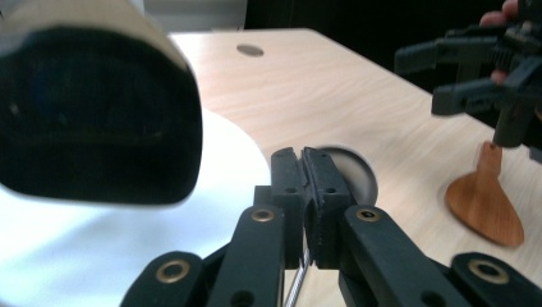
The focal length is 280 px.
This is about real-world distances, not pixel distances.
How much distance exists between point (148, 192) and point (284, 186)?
0.301 ft

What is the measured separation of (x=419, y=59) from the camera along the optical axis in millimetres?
277

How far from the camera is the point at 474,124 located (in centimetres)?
46.8

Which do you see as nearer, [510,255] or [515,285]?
[515,285]

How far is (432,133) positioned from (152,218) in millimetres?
390

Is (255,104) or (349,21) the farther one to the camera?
(349,21)

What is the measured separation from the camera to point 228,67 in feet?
1.37

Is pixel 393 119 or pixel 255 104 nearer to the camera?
pixel 255 104

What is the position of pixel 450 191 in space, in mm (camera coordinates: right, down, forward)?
(191, 40, 294)

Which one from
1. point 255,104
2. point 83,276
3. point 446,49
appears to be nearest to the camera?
point 83,276

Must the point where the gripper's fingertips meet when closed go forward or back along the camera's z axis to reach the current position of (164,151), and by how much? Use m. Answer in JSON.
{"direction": "forward", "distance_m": 0.025}

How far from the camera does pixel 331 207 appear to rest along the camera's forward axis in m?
0.08

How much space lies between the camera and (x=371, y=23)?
1.23 meters

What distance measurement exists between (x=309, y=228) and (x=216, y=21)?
1799mm

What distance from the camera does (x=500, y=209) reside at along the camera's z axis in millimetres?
293

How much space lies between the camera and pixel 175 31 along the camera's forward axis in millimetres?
1514

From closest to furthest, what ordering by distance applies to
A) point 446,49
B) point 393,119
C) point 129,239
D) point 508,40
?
point 129,239
point 508,40
point 446,49
point 393,119

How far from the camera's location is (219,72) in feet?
1.30

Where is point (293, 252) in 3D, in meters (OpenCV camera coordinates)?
(0.006, 0.029, 0.080)

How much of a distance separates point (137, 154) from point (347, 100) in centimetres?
34.8

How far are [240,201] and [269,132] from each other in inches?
4.54

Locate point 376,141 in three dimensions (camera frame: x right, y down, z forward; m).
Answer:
(0.133, -0.016, 0.352)

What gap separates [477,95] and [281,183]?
7.61 inches

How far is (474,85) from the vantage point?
199mm

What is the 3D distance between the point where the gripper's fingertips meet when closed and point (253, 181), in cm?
12.8

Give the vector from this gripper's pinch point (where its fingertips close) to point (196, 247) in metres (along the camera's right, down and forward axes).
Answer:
(-0.059, 0.054, 0.068)

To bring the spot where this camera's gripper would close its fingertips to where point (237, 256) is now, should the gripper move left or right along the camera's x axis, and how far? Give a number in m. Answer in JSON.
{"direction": "left", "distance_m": 0.017}
